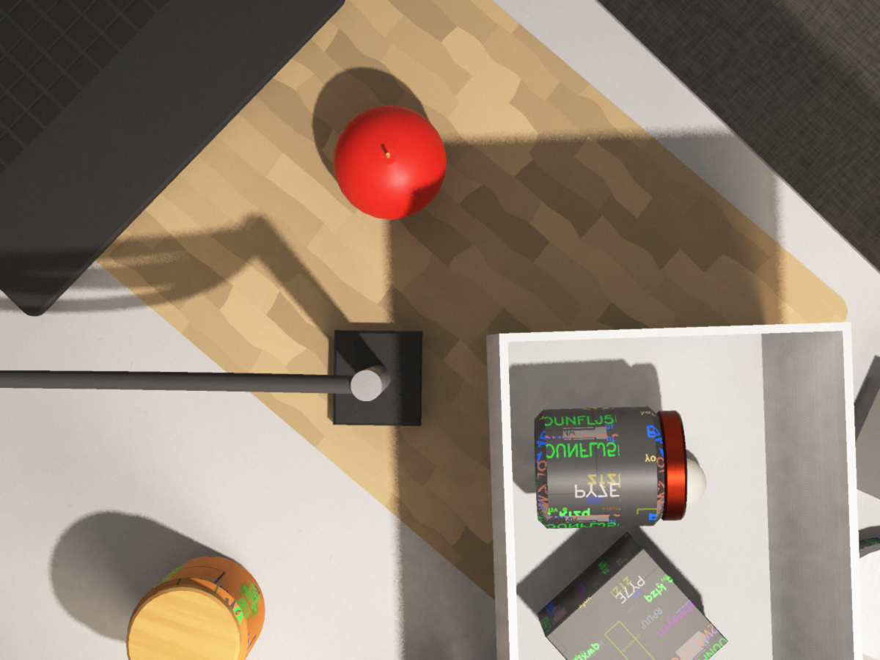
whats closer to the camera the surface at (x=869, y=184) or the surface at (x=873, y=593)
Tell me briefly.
Pretty sure it's the surface at (x=873, y=593).
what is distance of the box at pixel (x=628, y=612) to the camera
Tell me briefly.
The camera is 39.3 inches from the box at pixel (x=628, y=612).
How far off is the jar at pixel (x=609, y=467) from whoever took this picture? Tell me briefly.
The camera is 38.5 inches from the jar at pixel (x=609, y=467).
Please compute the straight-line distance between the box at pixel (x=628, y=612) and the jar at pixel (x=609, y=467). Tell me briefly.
The distance is about 3.9 inches.
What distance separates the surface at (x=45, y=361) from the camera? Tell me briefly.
Depth: 42.7 inches.
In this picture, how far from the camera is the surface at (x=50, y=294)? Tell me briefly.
Close to 42.3 inches.
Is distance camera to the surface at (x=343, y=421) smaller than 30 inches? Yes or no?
no
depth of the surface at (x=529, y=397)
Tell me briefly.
I'd estimate 42.6 inches.
